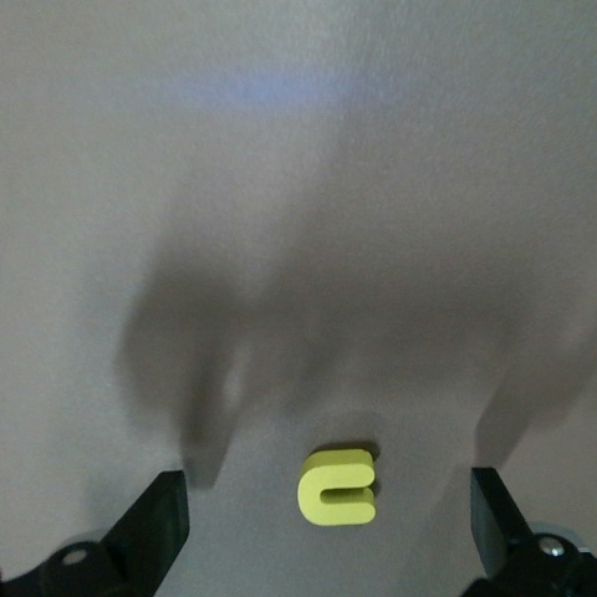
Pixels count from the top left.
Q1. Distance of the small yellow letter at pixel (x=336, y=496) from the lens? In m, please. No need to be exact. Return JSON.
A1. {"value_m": 0.15}

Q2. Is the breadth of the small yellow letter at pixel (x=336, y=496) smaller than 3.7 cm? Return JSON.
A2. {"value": true}

